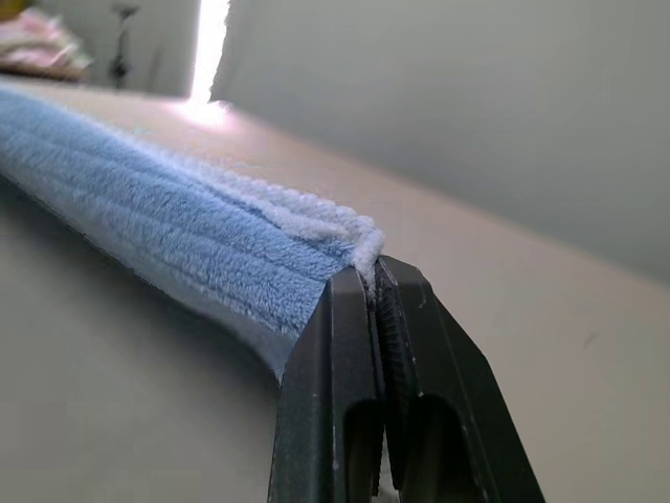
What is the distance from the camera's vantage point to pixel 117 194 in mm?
152

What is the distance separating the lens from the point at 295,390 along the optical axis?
63 millimetres

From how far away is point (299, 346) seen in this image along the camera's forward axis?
6.9 cm

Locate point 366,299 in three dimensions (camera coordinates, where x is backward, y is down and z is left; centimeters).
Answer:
(-8.1, 0.9, -0.7)

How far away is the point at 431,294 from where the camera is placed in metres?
0.08

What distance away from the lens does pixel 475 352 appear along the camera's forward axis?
6.7 centimetres

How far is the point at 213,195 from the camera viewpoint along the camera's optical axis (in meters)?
0.14

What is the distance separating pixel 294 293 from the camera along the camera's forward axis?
102 millimetres

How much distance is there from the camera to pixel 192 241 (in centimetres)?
12.5

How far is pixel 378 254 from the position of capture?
95mm

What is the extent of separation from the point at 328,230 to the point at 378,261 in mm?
21

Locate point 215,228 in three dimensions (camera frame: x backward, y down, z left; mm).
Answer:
(-123, -7, 34)

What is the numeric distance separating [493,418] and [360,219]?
6.2cm

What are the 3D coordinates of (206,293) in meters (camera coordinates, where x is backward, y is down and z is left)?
(-0.120, 0.012, 0.036)

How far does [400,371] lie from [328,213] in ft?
0.19
